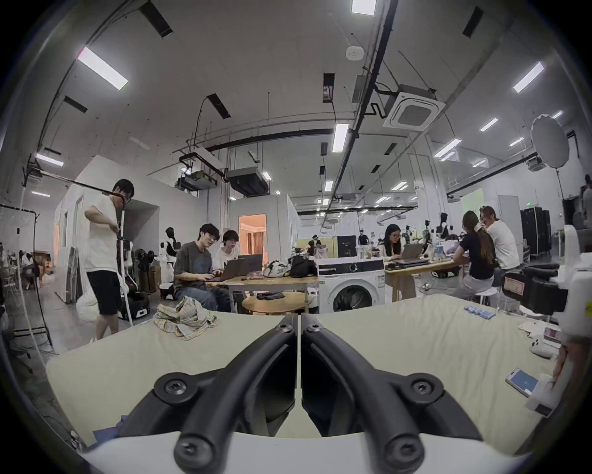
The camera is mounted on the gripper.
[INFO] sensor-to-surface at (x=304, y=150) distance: 22.5 feet
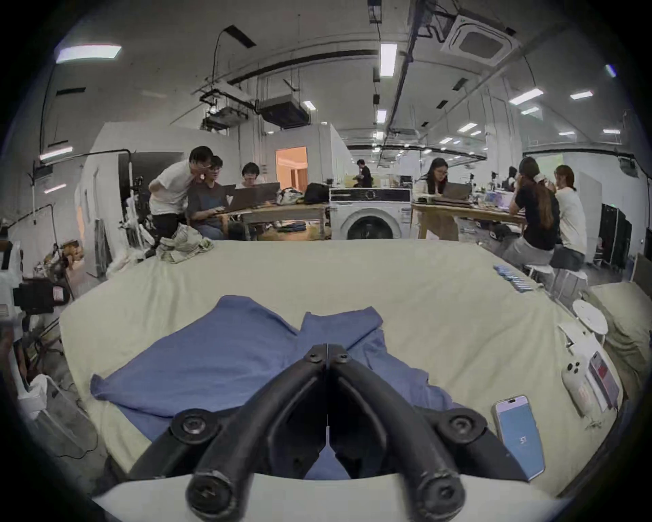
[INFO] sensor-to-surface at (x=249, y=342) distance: 1.1 feet
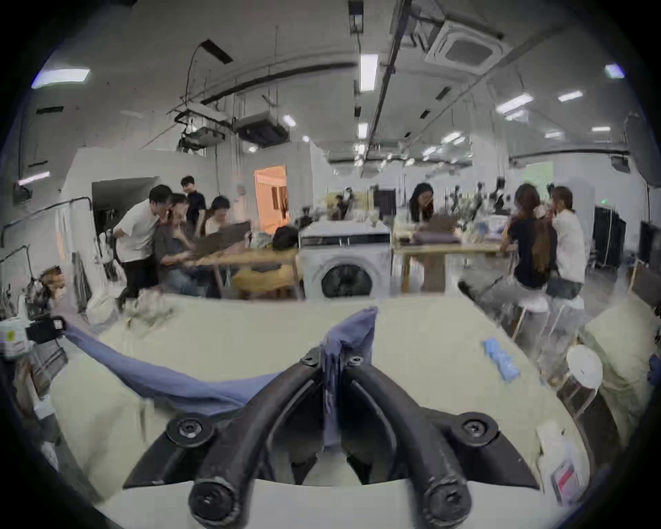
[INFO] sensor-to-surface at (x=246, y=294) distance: 4.9 feet
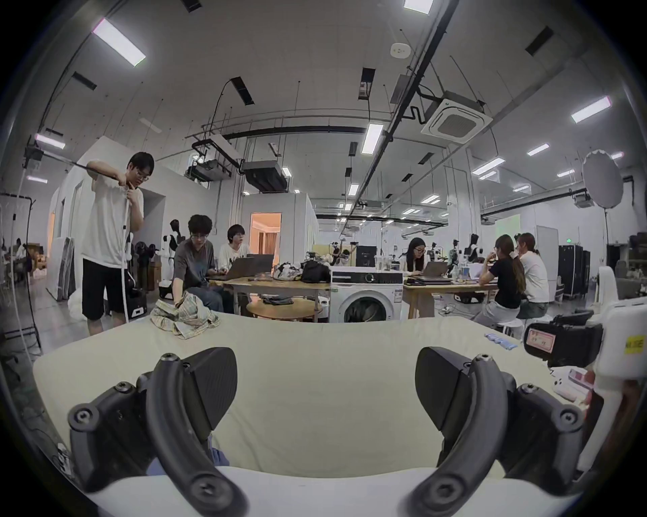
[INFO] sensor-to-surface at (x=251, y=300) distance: 6.5 feet
